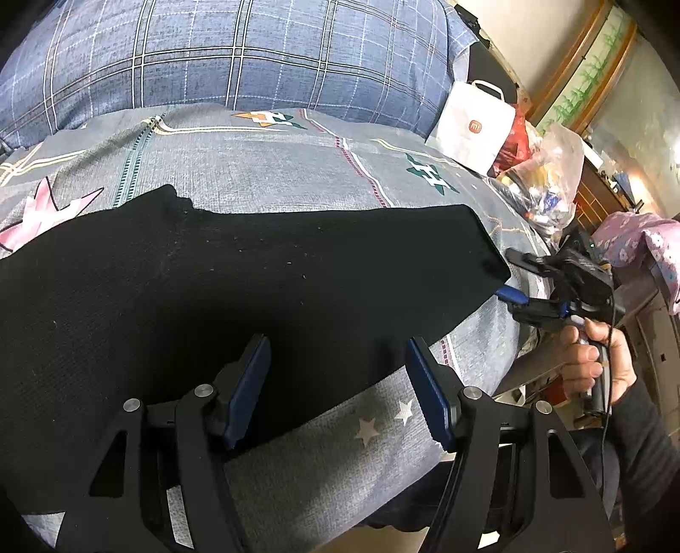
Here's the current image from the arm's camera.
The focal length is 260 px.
Along the camera's viewing axis, the spot at (248, 157) is 22 centimetres out.
Out of the spot at (218, 202) and the bed at (298, 170), the one further from the camera is the bed at (298, 170).
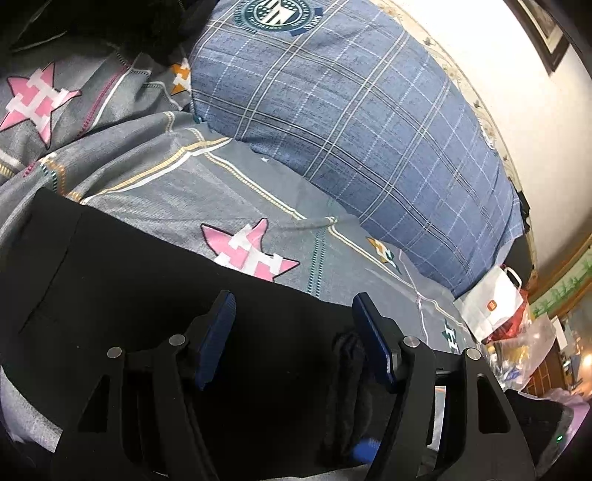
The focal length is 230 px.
Along the camera's viewing axis, the spot at (473, 174) is 45 centimetres out.
Out of the large blue plaid pillow at (352, 122) and the spot at (426, 185), the one further from the camera is the spot at (426, 185).
